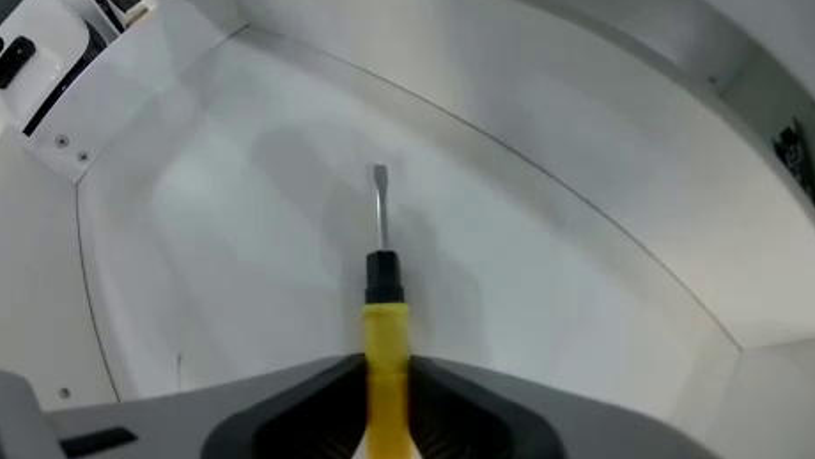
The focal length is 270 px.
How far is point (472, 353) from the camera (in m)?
0.105
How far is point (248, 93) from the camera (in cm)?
18.8
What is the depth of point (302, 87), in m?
0.179
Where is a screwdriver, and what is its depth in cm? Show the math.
Location: (385, 309)
Opposite edges: (366, 349), (408, 348)
Apparent size = √((408 - 366)² + (349 - 348)²) = 42 px
Actual size ≈ 1.7 cm
Distance from the camera = focal length · actual size / apparent size = 270 · 1.7 / 42 = 10.9 cm
